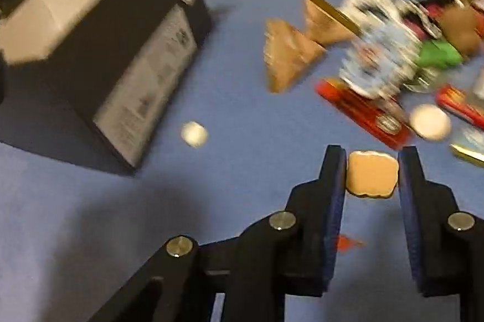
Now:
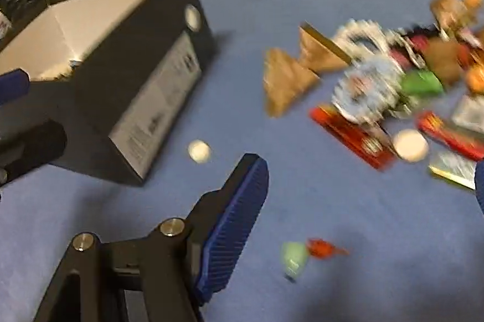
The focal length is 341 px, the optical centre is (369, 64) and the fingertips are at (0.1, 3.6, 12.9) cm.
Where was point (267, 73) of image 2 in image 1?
[269, 46]
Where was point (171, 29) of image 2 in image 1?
[163, 1]
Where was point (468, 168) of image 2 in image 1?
out of view
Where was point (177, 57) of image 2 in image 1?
[169, 33]
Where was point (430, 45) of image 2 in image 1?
[444, 14]
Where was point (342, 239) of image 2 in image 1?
[356, 229]
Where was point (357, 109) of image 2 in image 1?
[369, 83]
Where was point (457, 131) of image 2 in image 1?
[480, 105]
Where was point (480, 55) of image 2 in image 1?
out of view
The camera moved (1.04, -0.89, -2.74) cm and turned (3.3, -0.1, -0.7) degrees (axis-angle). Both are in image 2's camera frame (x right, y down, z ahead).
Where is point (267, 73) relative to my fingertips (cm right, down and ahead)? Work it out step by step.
Same point in image 1: (269, 46)
Lens distortion: small
Without the rotation = (269, 46) rotated by (-3.3, 0.1, 0.7) degrees = (270, 64)
Disparity in y = 64 - 73 = -9 px, too small to triangulate
Depth ≈ 29.4 cm
Right of the camera ≈ -9.1 cm
Down from the camera ≈ 0.8 cm
Offset = (right, down, depth) - fingertips = (-9.1, 0.8, 29.4) - (0.1, 3.6, 12.9) = (-9.2, -2.8, 16.5) cm
Between the fingers? no
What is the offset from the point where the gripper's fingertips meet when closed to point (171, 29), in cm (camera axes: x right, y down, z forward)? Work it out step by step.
Same point in image 1: (163, 1)
Lens distortion: too large to triangulate
Depth ≈ 29.0 cm
Right of the camera ≈ -19.2 cm
Down from the camera ≈ -3.5 cm
Offset = (right, down, depth) - fingertips = (-19.2, -3.5, 29.0) - (0.1, 3.6, 12.9) = (-19.3, -7.1, 16.1) cm
Between the fingers? no
